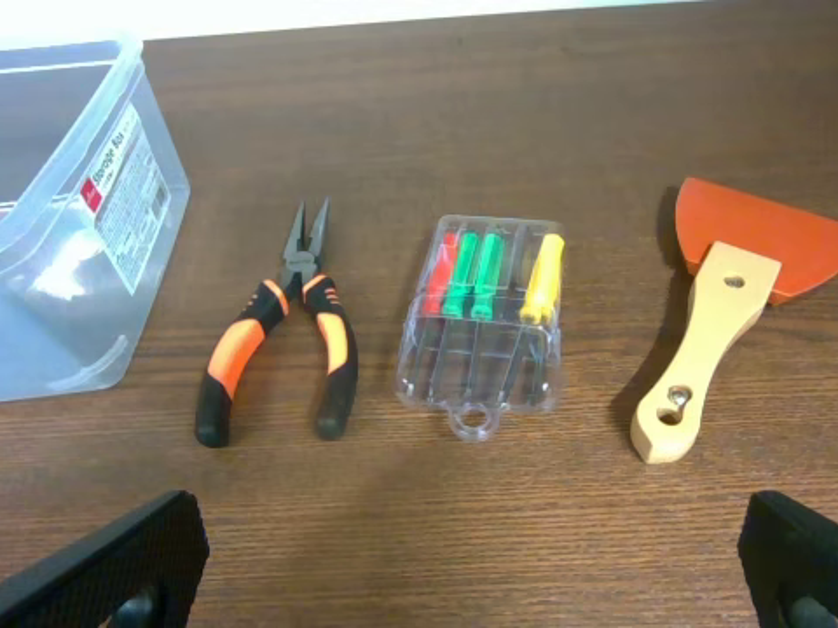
<question>Viewing the camera frame through a mirror by mistake, on which side of the gripper would the orange blade seem to be, left or right?</question>
<answer>left</answer>
<question>Would the orange blade be left of centre in a horizontally flipped copy of this image?</question>
<answer>yes</answer>
